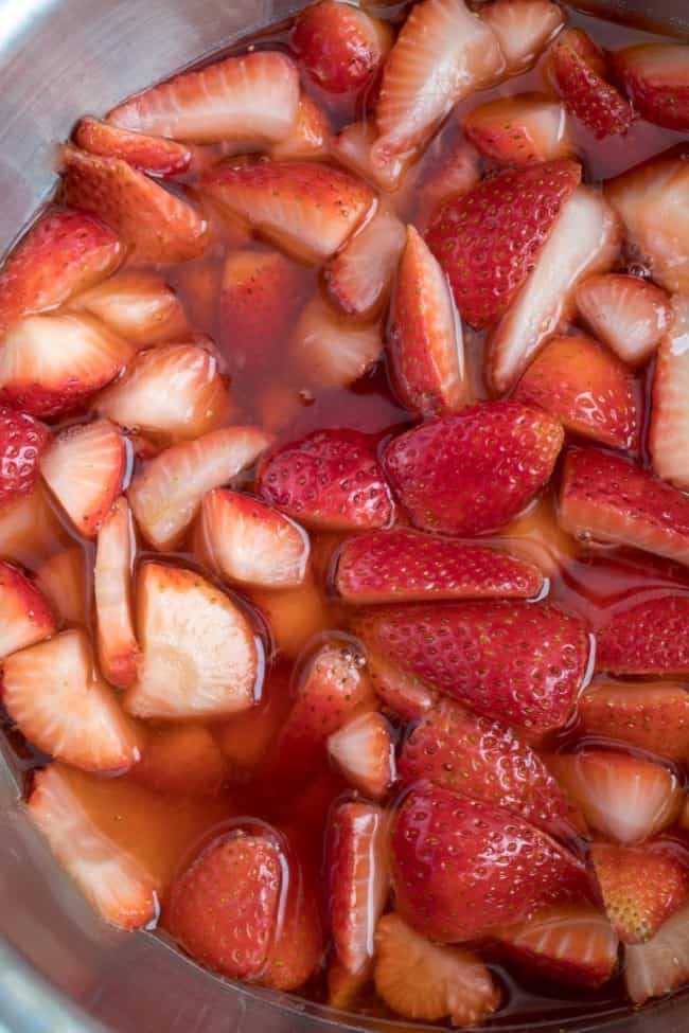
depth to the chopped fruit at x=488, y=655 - 9.7 inches
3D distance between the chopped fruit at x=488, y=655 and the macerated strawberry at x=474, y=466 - 1.1 inches
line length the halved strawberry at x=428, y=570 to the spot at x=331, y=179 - 2.6 inches
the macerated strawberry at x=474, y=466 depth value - 9.9 inches
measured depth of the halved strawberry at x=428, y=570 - 9.9 inches
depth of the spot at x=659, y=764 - 10.1 inches
